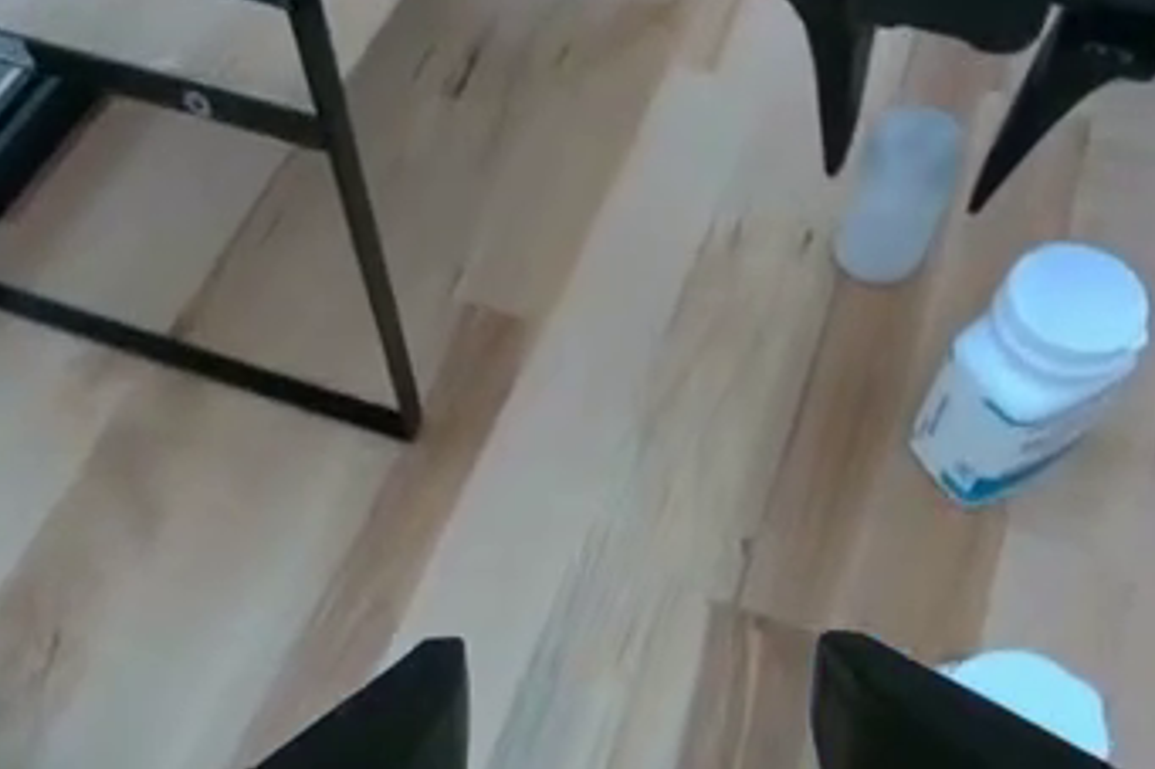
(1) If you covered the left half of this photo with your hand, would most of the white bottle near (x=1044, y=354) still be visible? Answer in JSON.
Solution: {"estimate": "yes"}
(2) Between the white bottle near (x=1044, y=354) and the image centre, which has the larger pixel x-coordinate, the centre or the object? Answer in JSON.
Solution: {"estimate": "the object"}
